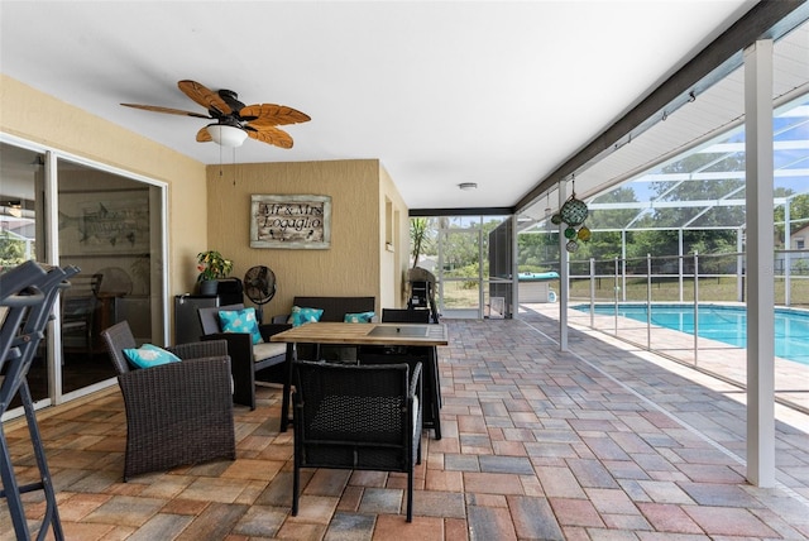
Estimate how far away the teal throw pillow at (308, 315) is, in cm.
415.2
